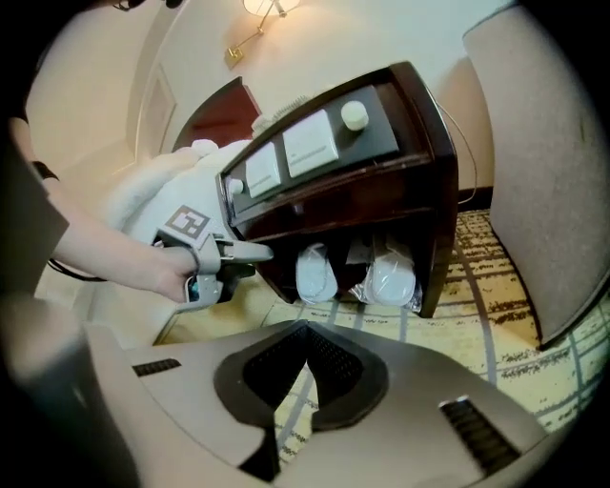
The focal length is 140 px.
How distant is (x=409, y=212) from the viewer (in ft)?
0.58

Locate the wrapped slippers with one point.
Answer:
[314, 271]

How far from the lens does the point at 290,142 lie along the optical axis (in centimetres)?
21.5

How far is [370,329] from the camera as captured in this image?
0.35 m

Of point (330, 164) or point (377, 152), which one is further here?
point (330, 164)

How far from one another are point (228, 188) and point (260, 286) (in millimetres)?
352

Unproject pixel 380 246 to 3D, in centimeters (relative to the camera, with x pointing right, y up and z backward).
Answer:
(19.2, 0.2, -34.1)

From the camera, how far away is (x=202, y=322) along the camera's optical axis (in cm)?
32.6

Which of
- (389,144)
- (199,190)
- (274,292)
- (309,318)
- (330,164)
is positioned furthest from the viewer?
(274,292)

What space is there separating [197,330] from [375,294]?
458 millimetres

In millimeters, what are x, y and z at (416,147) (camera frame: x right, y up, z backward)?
(141, 127, -133)

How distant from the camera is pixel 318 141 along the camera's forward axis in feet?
0.62

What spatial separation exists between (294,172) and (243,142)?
69.7 cm

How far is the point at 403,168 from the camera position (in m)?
0.15

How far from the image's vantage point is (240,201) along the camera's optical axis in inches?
13.24

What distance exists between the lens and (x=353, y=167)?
184 mm

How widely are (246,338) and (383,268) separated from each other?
304 mm

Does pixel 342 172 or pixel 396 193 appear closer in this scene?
pixel 396 193
